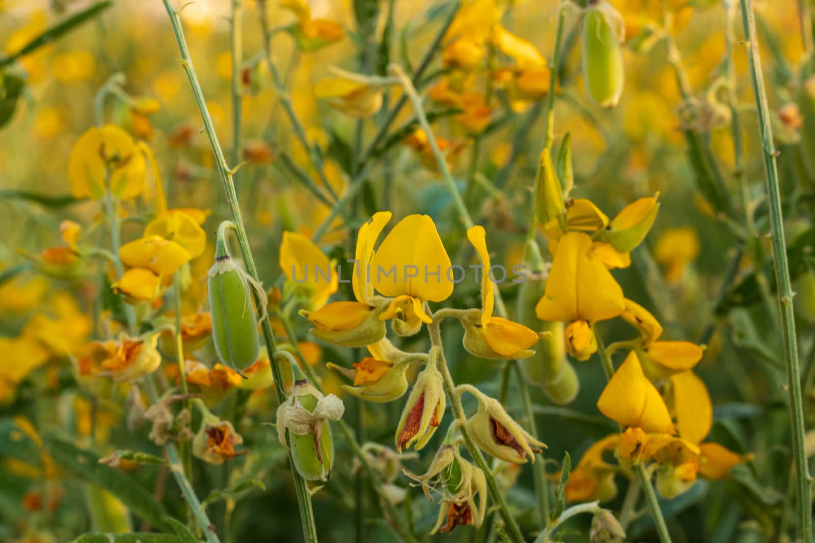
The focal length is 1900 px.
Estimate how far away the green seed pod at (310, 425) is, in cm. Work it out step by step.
Endpoints: (284, 352), (323, 481)
Real size ≈ 3.2 cm
Size in the image = sqrt((323 - 284)^2 + (481 - 352)^2) = 135 px
Depth = focal length * real size / size in the image = 1900 * 3.2 / 135 = 45.0 cm
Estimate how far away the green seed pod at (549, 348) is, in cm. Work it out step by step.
Endpoints: (527, 280), (563, 405)
Real size ≈ 3.4 cm
Size in the image = sqrt((563 - 527)^2 + (405 - 280)^2) = 130 px
Depth = focal length * real size / size in the image = 1900 * 3.4 / 130 = 49.7 cm
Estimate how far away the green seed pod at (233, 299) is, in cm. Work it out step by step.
Endpoints: (232, 223), (232, 369)
Real size ≈ 3.4 cm
Size in the image = 369 - 223 = 146 px
Depth = focal length * real size / size in the image = 1900 * 3.4 / 146 = 44.2 cm
